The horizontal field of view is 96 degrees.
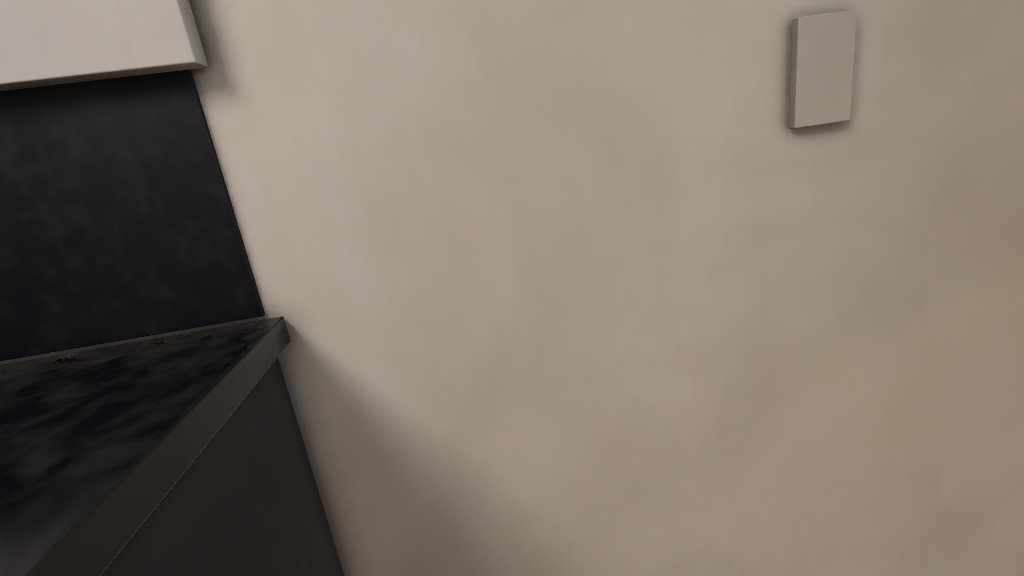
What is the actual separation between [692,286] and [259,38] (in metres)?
0.608

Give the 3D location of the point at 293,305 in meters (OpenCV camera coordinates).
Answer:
(-0.271, 0.022, 0.580)

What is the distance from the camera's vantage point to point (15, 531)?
0.822ft

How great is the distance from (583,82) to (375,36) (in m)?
0.244

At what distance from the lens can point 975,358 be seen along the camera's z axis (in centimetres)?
77.0

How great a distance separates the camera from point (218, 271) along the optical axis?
21.70 inches

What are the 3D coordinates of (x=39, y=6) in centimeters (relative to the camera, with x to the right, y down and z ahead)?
(-44.5, -26.5, 44.0)

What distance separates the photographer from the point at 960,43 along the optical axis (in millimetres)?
622

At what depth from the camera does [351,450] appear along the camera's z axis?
0.643 meters

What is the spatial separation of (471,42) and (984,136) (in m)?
0.734

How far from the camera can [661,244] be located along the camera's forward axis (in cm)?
63.3

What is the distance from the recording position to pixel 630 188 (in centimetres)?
60.6

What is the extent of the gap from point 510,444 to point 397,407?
0.172m

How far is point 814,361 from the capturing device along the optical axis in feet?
2.370

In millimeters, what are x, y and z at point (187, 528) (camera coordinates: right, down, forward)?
(-254, 188, 366)

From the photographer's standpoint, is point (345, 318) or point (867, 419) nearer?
point (345, 318)

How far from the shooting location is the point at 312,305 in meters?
0.583

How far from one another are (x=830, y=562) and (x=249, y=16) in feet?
3.976

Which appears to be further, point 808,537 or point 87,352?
point 808,537

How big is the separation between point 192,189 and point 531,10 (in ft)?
1.423

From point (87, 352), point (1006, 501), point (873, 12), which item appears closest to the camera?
point (87, 352)

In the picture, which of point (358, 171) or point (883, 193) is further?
point (883, 193)

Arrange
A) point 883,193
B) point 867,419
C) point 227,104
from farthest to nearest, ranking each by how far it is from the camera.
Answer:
point 867,419 → point 883,193 → point 227,104
